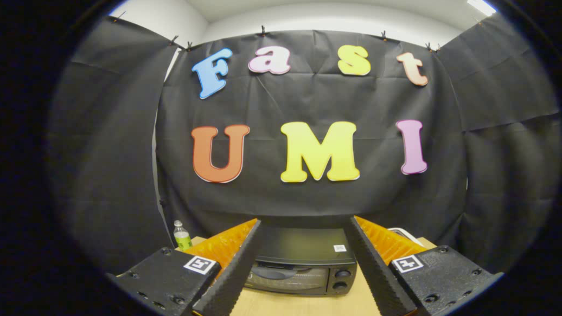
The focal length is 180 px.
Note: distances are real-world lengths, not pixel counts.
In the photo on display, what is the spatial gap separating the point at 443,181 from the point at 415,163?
9.85 inches

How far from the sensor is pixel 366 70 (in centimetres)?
75.5

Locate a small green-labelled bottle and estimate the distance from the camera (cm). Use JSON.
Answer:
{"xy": [181, 235], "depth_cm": 51.2}

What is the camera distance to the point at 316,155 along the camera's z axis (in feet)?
2.523

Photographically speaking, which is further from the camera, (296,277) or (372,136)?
(372,136)

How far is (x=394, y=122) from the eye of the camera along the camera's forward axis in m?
0.719

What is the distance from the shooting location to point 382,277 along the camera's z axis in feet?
0.186

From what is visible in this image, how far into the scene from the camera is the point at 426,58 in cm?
66.9

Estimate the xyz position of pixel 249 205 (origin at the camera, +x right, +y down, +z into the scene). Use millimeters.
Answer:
(-147, 243, 763)

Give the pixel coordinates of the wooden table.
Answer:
(328, 312)

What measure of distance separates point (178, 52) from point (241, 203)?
4.013 ft

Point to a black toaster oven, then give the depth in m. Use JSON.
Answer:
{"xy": [304, 268], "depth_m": 0.326}

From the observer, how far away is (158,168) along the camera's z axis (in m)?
0.842

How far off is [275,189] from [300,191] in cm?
11.1

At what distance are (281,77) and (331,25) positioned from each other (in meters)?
0.595

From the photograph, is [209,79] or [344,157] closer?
[344,157]

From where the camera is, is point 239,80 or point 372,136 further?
point 239,80

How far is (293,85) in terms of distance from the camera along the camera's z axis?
0.809 meters

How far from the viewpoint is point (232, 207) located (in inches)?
30.31

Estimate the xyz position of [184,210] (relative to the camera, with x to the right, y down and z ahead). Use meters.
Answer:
(-0.531, 0.318, 0.814)
